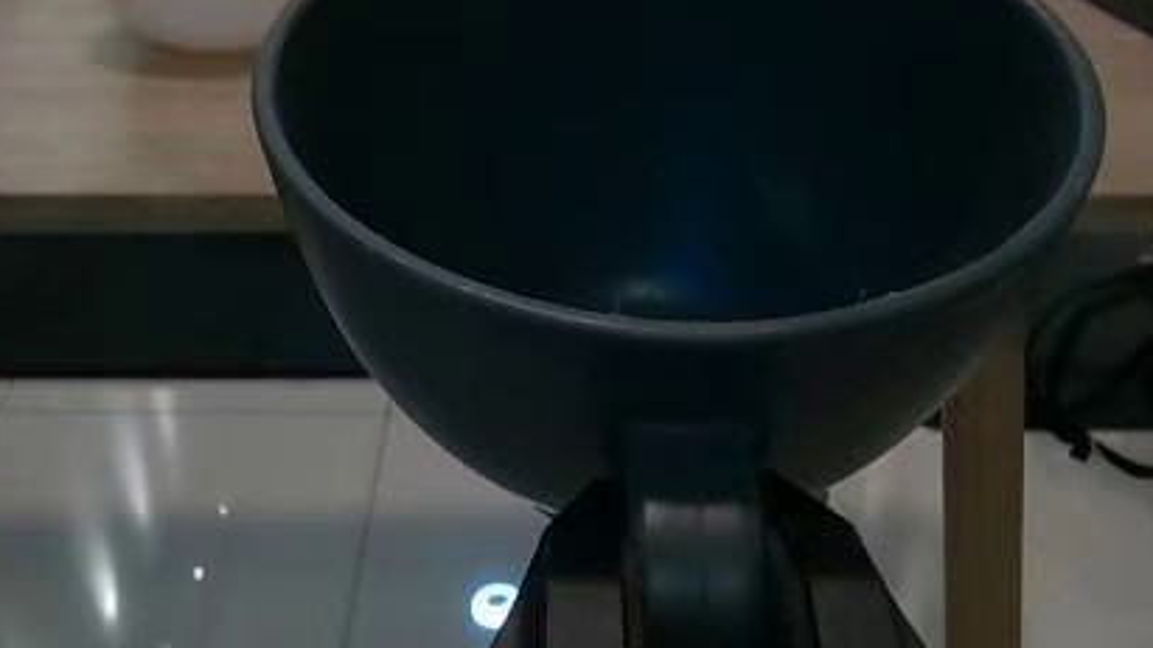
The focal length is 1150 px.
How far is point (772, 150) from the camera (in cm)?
16.3
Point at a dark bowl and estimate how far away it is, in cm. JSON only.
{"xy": [629, 152], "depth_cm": 17.0}
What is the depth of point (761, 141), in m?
0.164
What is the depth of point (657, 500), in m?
0.094
